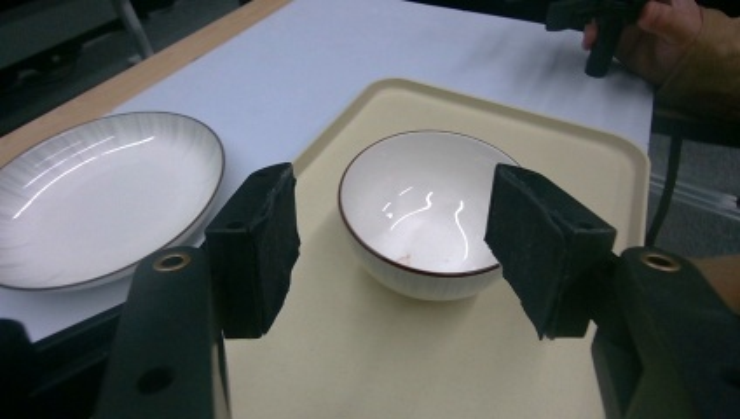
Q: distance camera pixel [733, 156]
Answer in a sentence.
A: By my estimate, pixel [733, 156] is 123.5 centimetres from the camera.
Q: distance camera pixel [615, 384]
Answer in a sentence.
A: By my estimate, pixel [615, 384] is 6.7 centimetres from the camera.
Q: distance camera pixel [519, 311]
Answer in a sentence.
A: By my estimate, pixel [519, 311] is 23.5 centimetres from the camera.
